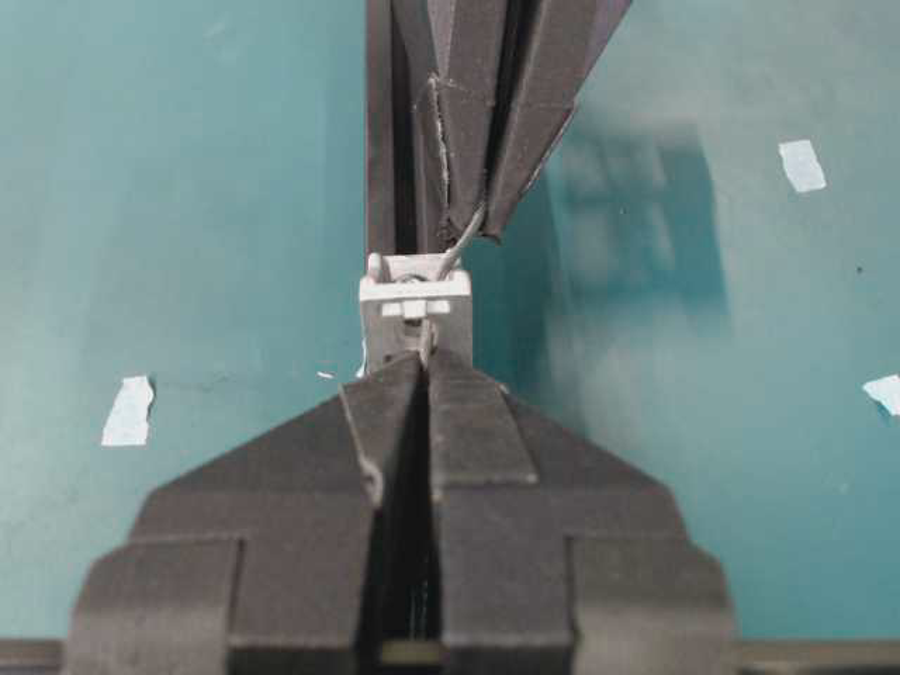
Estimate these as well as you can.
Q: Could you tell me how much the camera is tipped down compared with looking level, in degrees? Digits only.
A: 58
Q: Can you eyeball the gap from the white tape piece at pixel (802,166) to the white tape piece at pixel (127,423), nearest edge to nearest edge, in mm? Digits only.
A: 176
